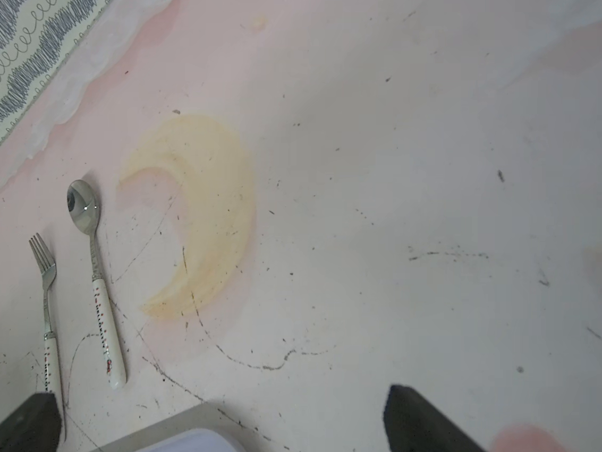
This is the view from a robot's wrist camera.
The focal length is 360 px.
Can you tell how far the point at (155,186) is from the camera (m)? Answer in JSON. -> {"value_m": 0.276}
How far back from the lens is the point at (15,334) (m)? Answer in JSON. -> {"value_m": 0.324}
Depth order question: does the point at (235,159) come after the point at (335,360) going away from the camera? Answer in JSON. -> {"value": true}
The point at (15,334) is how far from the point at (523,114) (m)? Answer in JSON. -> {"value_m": 0.447}
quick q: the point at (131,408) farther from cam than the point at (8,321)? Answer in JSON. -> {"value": false}
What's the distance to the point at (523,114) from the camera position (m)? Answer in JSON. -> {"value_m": 0.189}
